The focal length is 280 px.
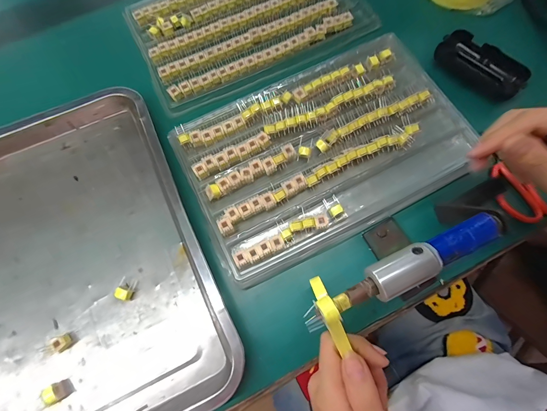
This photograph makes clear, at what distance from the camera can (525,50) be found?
0.405m

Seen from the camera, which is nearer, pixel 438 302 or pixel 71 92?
pixel 438 302

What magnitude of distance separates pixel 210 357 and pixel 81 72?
0.712 meters

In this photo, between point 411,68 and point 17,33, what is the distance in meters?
0.731

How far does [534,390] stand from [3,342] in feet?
1.868

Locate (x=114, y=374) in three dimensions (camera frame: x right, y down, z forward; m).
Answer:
(-0.159, 0.170, 0.282)

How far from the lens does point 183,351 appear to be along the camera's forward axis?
28.2cm

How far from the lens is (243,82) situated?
39.2 centimetres

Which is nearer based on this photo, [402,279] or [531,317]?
[402,279]

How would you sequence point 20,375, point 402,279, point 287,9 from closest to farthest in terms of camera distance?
point 402,279 < point 20,375 < point 287,9

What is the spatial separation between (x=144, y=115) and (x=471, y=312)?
546mm

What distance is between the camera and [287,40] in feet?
1.244

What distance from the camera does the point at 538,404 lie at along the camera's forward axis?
11.37 inches

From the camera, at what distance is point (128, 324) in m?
0.295

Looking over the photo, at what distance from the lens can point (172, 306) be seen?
11.76 inches

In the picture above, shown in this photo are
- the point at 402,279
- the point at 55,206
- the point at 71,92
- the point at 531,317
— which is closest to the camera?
the point at 402,279

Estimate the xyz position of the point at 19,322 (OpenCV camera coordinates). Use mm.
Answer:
(-272, 126, 301)

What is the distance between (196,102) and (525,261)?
2.214ft

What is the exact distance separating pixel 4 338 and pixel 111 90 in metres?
0.306

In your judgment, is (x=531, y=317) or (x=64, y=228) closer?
(x=64, y=228)

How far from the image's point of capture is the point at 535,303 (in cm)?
54.4

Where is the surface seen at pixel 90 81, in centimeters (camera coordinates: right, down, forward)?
(-43.9, -29.8, 67.5)

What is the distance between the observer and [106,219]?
1.100 feet
